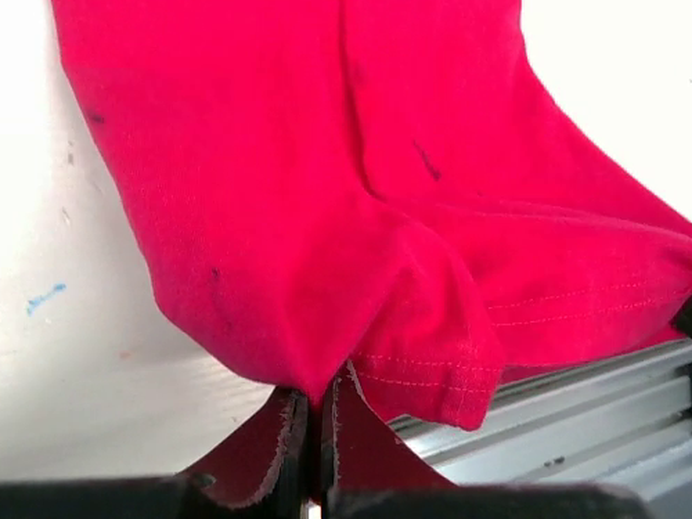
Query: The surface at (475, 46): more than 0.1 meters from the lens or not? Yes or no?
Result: yes
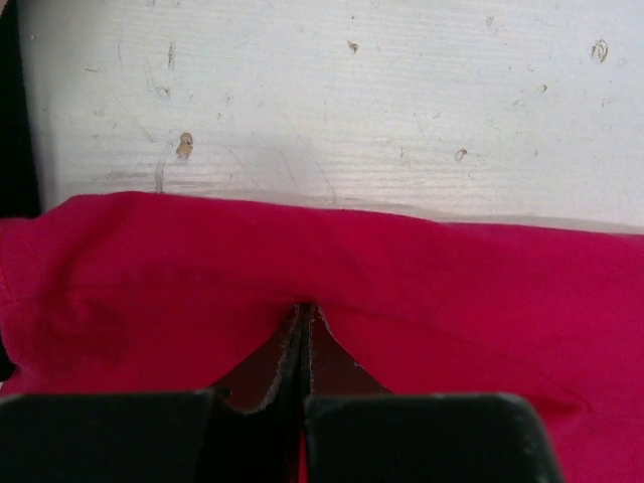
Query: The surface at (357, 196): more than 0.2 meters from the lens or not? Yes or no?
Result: no
